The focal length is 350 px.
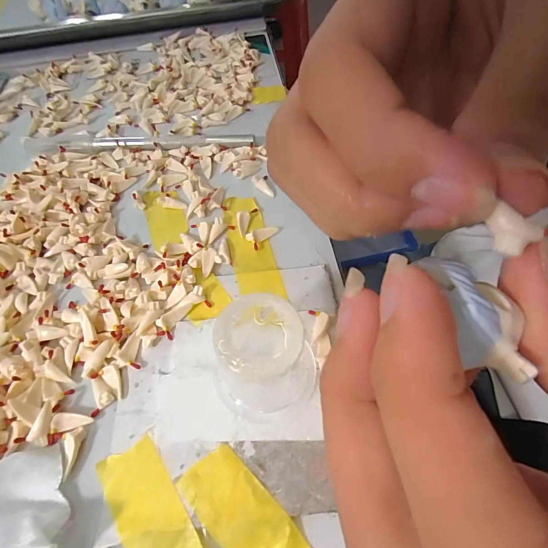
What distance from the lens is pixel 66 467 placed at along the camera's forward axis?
0.405ft

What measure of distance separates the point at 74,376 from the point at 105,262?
5.5 centimetres

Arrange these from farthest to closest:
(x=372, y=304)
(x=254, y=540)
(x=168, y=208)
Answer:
(x=168, y=208)
(x=254, y=540)
(x=372, y=304)

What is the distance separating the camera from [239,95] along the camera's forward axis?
23.9cm

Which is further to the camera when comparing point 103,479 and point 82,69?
point 82,69

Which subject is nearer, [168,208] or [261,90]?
[168,208]

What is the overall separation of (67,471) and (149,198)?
0.440 ft

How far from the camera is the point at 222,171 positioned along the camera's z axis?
202mm

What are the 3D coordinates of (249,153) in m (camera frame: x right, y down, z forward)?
(-0.015, -0.072, 0.204)

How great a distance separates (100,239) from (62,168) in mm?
67

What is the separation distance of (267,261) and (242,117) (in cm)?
11.9

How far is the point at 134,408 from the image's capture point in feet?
0.44

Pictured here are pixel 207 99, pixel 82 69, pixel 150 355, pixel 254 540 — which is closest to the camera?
pixel 254 540

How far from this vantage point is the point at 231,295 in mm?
156

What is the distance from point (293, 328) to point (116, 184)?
150 mm

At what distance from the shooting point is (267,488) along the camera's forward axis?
0.12 m

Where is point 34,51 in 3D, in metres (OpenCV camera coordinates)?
(-0.218, -0.204, 0.303)

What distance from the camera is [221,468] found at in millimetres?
120

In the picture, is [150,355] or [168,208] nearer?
[150,355]

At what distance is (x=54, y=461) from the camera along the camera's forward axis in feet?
0.40

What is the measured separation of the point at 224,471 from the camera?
12.0 centimetres

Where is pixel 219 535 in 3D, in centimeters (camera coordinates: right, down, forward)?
(-1.7, 8.0, 11.1)

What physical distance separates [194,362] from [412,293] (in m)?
0.10
